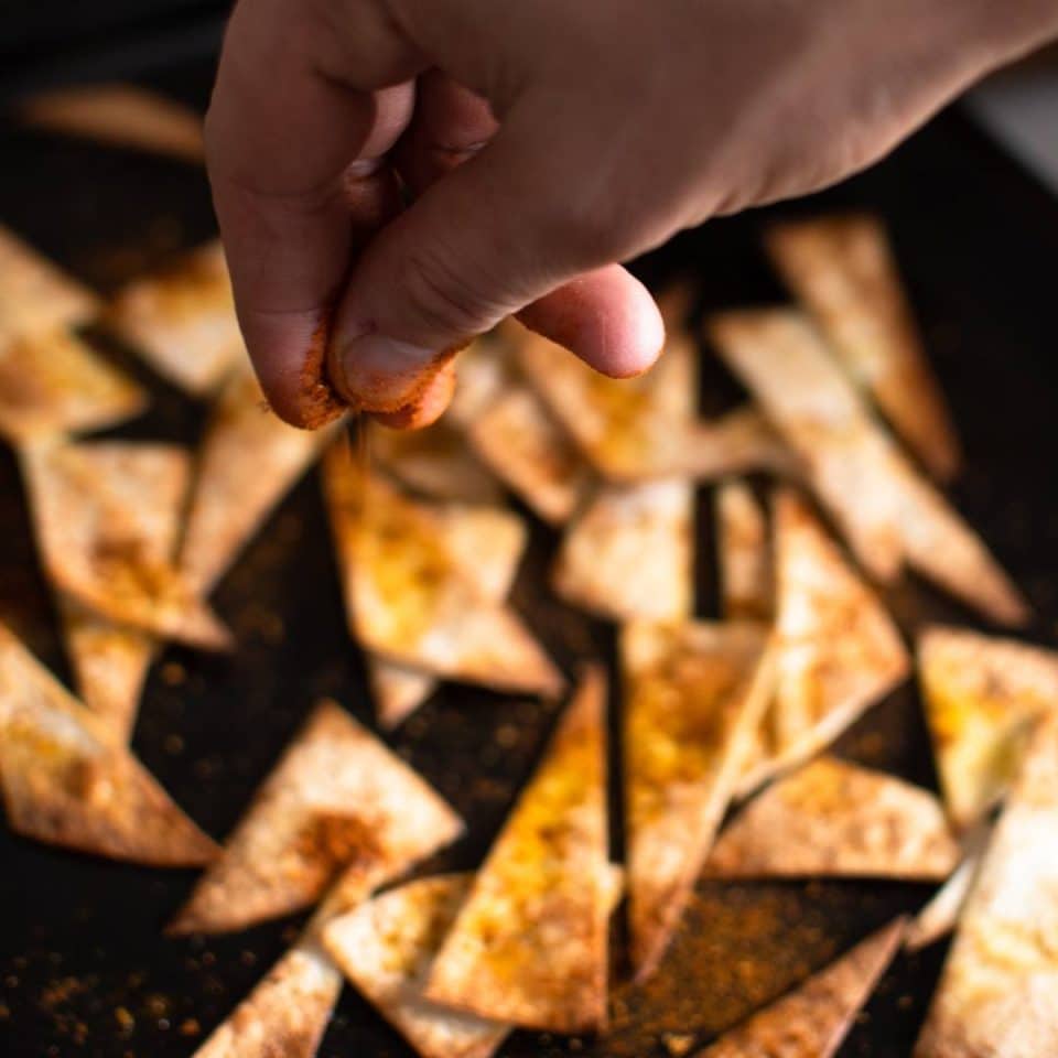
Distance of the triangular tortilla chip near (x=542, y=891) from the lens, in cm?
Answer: 36.2 cm
